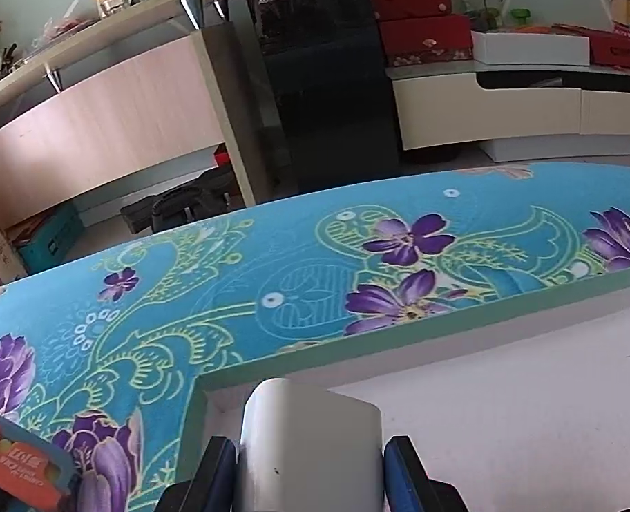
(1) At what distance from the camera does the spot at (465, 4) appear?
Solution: 129.4 cm
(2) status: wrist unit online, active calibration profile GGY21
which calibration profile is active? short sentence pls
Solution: The active calibration profile is GGY21.
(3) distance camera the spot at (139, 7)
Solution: 74.2 cm
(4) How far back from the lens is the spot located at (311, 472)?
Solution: 9.6 cm
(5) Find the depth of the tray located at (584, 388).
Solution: 17.7 cm
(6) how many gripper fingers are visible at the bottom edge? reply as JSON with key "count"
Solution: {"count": 2}
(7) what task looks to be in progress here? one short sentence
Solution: The gripper seems to be picking up or placing a white object at the shallow tray.
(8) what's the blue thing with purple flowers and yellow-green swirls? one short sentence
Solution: It's a floral-patterned cloth or covering on the surface under the tray.
